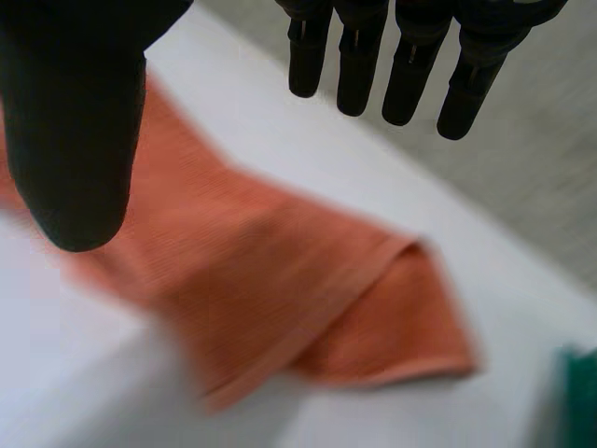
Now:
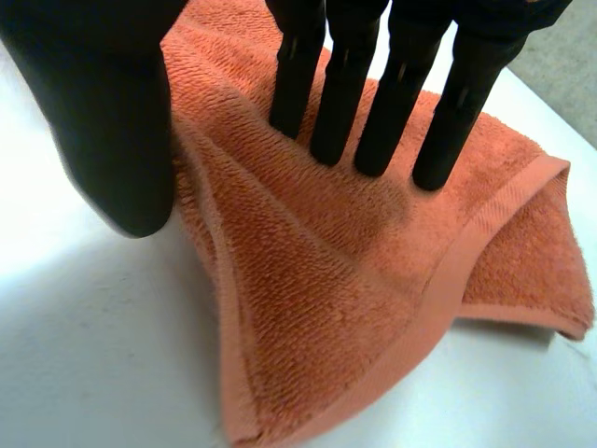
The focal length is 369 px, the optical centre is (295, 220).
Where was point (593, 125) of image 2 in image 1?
[485, 204]
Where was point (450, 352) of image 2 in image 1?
[385, 428]
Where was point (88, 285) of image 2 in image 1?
[120, 427]
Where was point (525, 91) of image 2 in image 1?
[430, 182]
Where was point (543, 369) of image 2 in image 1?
[458, 427]
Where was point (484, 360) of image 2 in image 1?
[412, 429]
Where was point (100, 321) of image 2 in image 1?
out of view
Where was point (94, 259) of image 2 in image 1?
[122, 405]
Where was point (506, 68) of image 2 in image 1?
[413, 164]
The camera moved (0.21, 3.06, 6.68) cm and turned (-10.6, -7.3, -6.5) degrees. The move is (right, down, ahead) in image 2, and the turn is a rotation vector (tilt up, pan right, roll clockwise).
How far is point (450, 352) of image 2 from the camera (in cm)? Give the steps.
In image 1: (385, 428)
Lens distortion: small
Without the rotation = (385, 428) rotated by (10.6, 7.3, 6.5) degrees = (407, 362)
Shift in x = 407 - 450 = -43 px
Pixels from centre = 407 - 295 = 112 px
Depth = (focal length × move right - pixels from centre × move ahead) / shift = (369 × 0.21 - 112 × 6.68) / (-43) = (77.49 - 748.16) / (-43) = -670.67 / (-43) = 15.6 cm
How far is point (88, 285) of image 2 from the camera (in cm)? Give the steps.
In image 1: (120, 427)
Lens distortion: small
Without the rotation = (120, 427) rotated by (10.6, 7.3, 6.5) degrees = (169, 322)
Shift in x = 169 - 88 = 81 px
Pixels from centre = 169 - 295 = -126 px
Depth = (focal length × move right - pixels from centre × move ahead) / shift = (369 × 0.21 - (-126) × 6.68) / 81 = (77.49 - (-841.68)) / 81 = 919.17 / 81 = 11.3 cm
